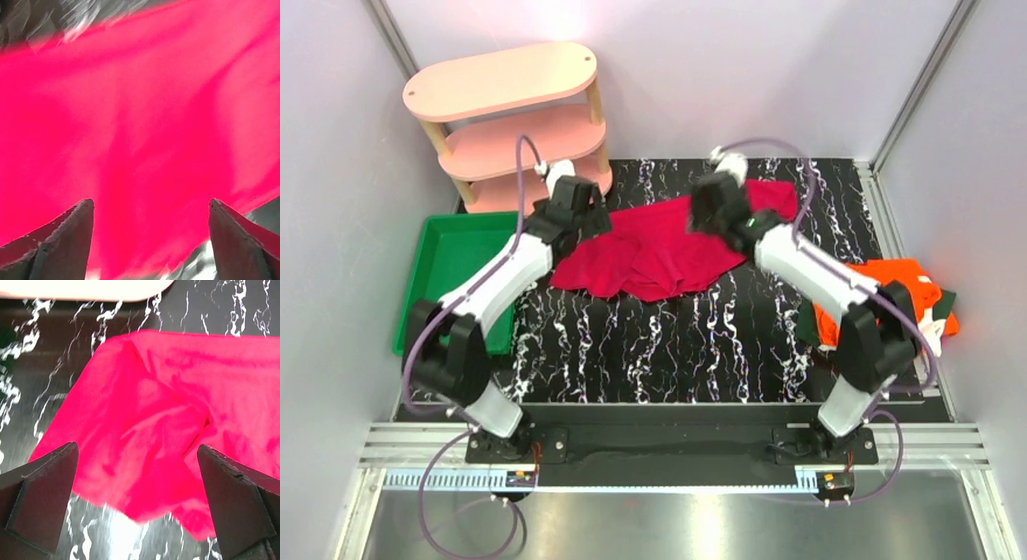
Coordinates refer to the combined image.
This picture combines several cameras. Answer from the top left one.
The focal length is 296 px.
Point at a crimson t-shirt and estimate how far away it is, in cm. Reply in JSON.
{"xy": [134, 98], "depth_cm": 33.6}
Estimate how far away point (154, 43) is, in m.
0.338
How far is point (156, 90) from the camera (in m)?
0.333
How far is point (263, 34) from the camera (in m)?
0.322
